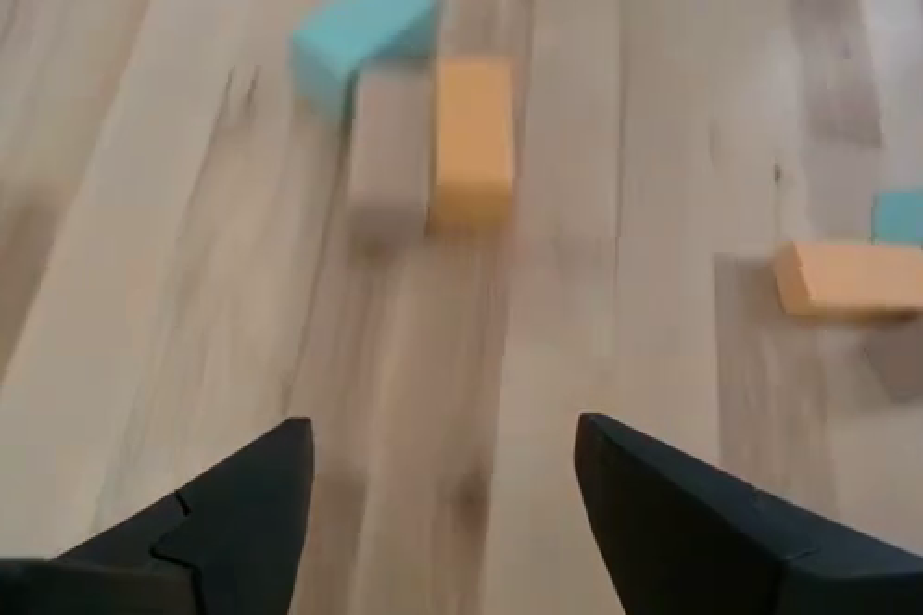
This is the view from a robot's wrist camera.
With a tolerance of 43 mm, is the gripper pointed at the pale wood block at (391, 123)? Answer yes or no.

no

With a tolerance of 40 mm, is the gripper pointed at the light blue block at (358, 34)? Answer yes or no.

no

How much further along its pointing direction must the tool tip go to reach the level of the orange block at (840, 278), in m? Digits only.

0.14

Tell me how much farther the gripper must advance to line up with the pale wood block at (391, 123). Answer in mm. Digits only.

150

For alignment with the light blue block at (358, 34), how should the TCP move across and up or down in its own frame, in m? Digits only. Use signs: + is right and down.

-0.02, -0.09

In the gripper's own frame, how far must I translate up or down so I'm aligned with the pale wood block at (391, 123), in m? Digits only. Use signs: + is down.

-0.06

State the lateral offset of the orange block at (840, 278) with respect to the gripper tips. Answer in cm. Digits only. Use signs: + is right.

17

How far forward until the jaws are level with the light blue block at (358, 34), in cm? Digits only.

17

